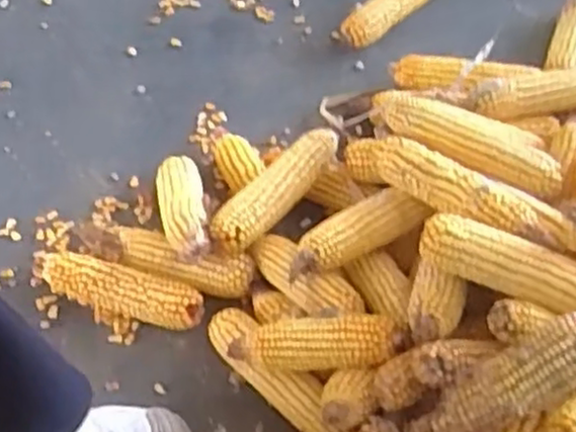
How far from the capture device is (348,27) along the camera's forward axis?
3.080 ft

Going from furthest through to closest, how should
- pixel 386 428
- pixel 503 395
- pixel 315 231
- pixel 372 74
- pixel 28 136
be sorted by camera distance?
pixel 372 74
pixel 28 136
pixel 315 231
pixel 386 428
pixel 503 395

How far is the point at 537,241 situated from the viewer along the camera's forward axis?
25.19 inches

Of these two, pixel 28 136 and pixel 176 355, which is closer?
pixel 176 355

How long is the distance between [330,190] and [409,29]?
0.299 meters

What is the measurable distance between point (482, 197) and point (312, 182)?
7.37 inches

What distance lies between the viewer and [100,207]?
80.8 cm

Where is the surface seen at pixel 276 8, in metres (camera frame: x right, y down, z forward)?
(-0.015, -0.283, 0.988)

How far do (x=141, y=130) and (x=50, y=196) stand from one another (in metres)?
0.137

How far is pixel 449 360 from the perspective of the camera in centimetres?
60.7

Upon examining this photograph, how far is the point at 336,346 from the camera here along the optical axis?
648 mm

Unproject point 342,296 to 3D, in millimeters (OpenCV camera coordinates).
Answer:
(52, 77, 695)

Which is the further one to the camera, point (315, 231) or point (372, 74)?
point (372, 74)

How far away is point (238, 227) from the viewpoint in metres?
0.721

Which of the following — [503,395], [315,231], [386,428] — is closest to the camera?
[503,395]

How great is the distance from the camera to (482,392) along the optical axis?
22.59 inches

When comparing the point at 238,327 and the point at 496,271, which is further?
the point at 238,327

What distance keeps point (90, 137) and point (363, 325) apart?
0.420 m

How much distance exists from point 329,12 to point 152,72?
25.9 centimetres

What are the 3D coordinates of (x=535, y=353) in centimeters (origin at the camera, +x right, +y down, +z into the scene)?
(19.0, 10.6, 57.0)

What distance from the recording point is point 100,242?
29.85 inches

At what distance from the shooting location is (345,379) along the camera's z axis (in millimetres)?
653

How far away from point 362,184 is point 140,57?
345 mm
